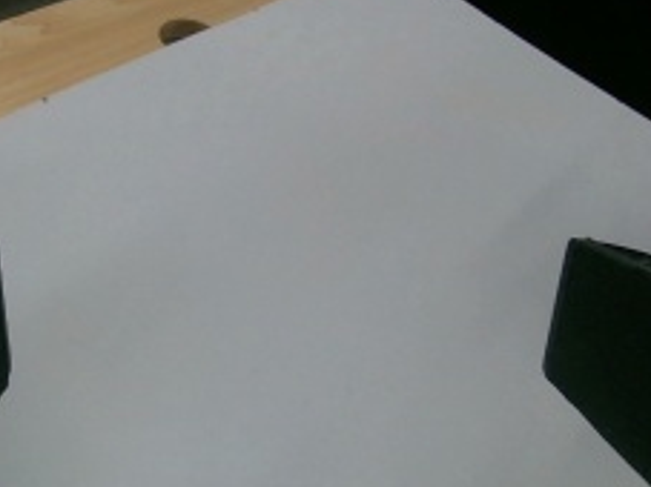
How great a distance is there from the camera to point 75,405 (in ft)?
0.863

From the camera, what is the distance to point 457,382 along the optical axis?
1.131ft

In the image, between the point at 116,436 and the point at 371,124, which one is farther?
the point at 371,124

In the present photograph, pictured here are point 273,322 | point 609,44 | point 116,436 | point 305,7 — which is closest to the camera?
point 116,436

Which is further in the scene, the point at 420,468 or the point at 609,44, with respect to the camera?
the point at 609,44

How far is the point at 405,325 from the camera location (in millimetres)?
356

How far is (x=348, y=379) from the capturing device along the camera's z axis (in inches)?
12.70

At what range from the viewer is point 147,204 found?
1.128 feet

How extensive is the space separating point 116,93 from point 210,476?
0.249 meters

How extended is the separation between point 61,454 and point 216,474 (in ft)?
0.223

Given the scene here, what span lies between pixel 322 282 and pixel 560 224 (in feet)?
0.621

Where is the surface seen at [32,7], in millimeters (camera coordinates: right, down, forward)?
(-722, -590, 1452)

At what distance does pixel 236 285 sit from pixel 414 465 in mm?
125

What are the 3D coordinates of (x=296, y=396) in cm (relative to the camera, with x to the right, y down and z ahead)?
(-1.5, 7.5, 30.6)

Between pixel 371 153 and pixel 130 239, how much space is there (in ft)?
0.601

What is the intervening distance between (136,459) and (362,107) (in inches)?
11.81

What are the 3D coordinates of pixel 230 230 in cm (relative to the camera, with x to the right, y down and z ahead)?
(-5.5, -0.7, 35.3)

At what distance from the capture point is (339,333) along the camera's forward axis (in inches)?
13.29

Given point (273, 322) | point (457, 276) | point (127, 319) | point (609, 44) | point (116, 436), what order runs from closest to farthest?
point (116, 436), point (127, 319), point (273, 322), point (457, 276), point (609, 44)

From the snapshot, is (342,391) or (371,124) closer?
(342,391)

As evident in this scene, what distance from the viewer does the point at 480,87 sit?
52.6 cm

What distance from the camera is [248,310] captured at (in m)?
0.325

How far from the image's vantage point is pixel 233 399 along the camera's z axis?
0.961 feet
